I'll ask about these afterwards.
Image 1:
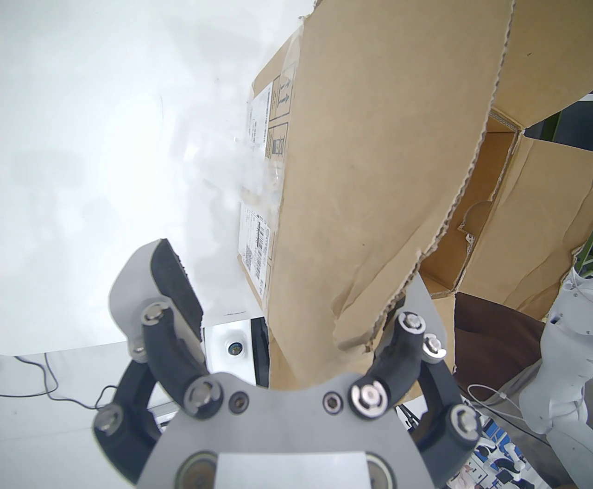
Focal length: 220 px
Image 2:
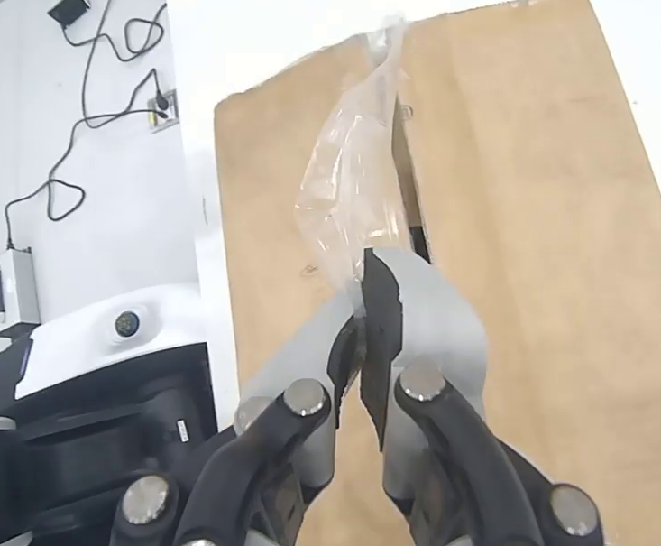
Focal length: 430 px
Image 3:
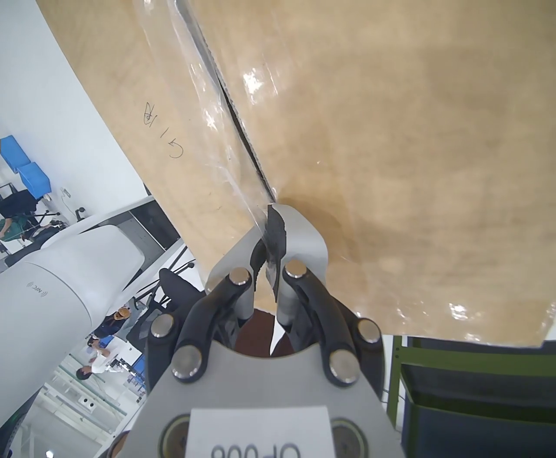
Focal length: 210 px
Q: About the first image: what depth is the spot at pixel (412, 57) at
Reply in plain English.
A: It's about 6.7 cm away.
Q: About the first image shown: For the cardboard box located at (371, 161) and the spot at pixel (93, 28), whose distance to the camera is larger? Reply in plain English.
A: The spot at pixel (93, 28) sits farther back.
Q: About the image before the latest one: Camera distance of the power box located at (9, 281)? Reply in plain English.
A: Estimated at 132.3 cm.
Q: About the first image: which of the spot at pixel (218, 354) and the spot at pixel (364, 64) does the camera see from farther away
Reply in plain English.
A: It would be the spot at pixel (218, 354).
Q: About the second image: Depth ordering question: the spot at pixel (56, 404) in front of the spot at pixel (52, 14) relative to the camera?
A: yep
